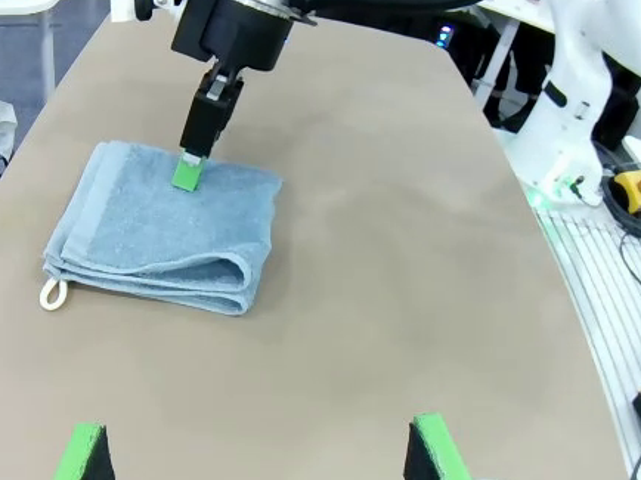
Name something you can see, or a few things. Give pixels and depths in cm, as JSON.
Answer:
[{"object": "pale grey-blue towel", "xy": [158, 232], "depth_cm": 45.5}]

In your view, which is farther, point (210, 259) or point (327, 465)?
point (210, 259)

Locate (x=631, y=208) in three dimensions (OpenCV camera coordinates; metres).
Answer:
(0.636, -0.075, 0.969)

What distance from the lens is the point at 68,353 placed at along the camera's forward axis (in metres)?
0.354

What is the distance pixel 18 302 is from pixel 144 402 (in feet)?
0.446

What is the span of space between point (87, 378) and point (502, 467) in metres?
0.320

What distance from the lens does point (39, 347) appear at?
1.148 ft

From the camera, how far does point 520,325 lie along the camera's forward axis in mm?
488

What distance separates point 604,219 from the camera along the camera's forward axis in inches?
37.38

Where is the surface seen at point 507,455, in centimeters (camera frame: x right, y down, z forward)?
(15.2, 16.5, 38.3)

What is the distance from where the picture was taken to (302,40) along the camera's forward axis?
0.833m

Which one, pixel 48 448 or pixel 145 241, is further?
pixel 145 241

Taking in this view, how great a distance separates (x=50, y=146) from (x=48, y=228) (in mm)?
129

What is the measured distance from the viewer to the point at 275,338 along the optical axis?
16.17 inches

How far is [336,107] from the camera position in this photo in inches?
27.27

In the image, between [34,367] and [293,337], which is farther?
[293,337]

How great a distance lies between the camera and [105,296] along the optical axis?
1.309 feet

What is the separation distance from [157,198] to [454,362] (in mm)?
304
